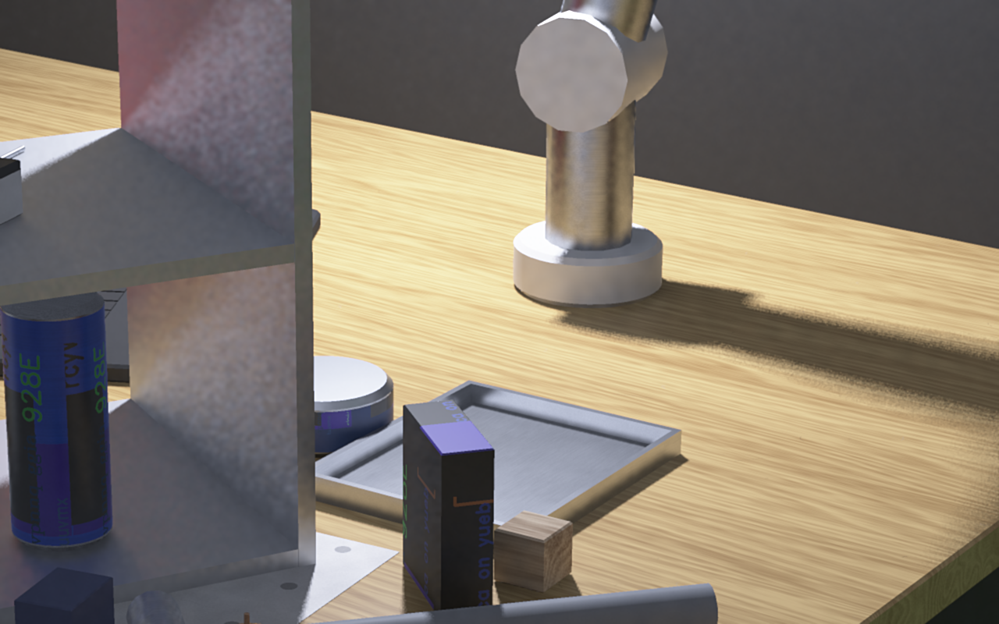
Let me know the depth of the spot at pixel (616, 465). (Unit: feet)

5.1

Checking: how far is the can seen at (57, 421) from my camera right now, in feet?

4.5

For this image, determine the depth of the spot at pixel (760, 18). (Unit: feet)

6.6

how far away is the block seen at (533, 551) from the camera in this shot
(Unit: feet)

4.6

Can you tell if the spot at pixel (45, 580) is more than 2 feet away from the camera?

Yes

How much depth separates the box seen at (447, 505) from the spot at pixel (520, 416), in feet?

0.9

